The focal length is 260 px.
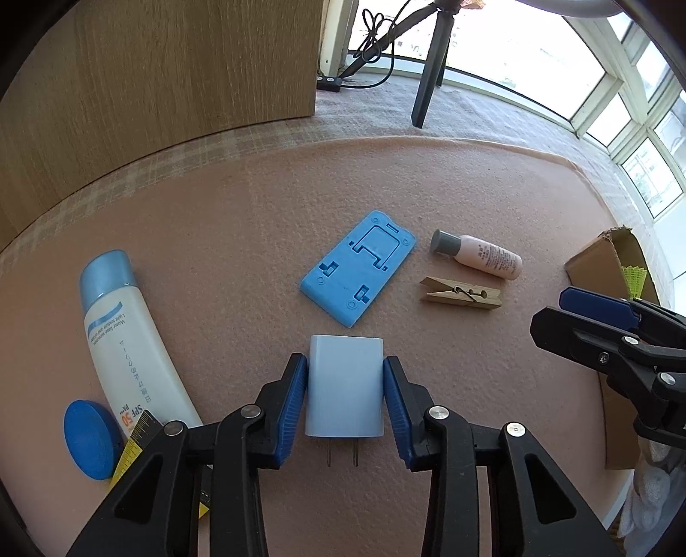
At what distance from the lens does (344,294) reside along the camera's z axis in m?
0.14

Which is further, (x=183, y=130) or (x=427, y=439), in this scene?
(x=183, y=130)

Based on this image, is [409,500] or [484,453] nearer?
[484,453]

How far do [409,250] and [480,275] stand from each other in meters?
0.06

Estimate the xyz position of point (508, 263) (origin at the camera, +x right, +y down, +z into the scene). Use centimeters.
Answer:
(11.6, -2.0, 16.1)

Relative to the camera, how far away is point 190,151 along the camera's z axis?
0.18 metres

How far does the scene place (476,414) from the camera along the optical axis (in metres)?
0.14

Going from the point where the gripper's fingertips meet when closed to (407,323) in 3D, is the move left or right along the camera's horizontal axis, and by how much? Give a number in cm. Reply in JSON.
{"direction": "right", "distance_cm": 3.7}

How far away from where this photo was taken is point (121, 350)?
0.09m

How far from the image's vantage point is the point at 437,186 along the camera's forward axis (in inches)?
7.98

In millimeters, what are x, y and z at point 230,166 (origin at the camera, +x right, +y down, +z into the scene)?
(-89, -99, 176)

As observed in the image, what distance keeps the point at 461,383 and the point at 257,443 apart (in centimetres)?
12.3

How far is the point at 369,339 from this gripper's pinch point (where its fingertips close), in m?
0.02

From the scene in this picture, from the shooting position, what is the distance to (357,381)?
111 millimetres

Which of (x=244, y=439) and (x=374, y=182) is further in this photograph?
(x=374, y=182)

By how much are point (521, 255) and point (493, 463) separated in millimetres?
191

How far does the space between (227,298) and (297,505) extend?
0.397 feet

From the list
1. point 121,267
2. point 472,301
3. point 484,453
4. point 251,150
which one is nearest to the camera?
point 484,453

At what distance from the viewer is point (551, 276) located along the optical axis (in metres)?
0.19

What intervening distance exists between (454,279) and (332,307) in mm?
88

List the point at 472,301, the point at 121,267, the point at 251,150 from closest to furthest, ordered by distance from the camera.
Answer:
the point at 121,267
the point at 472,301
the point at 251,150

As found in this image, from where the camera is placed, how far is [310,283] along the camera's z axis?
0.464 feet

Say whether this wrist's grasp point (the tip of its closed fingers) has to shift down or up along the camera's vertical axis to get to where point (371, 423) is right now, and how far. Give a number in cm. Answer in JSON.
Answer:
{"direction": "down", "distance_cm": 2.2}

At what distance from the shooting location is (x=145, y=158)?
0.559 ft

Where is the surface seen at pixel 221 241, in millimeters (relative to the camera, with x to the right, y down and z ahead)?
(-78, -32, 151)

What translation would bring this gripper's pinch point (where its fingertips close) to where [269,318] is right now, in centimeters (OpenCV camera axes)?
(-4.1, -2.1, 0.9)

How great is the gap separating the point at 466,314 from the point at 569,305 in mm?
74
